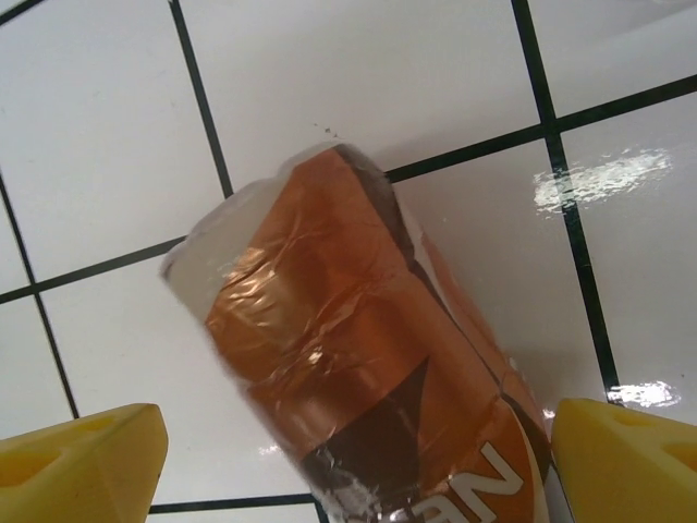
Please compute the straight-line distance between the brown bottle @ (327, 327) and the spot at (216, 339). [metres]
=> around 0.021 m
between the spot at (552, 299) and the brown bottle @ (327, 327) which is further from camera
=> the spot at (552, 299)
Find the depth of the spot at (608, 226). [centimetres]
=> around 11.5 cm
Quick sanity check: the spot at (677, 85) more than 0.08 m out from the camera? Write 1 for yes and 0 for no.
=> 1
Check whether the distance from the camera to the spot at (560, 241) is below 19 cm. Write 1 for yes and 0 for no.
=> 1
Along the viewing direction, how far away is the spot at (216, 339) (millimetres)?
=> around 77 mm
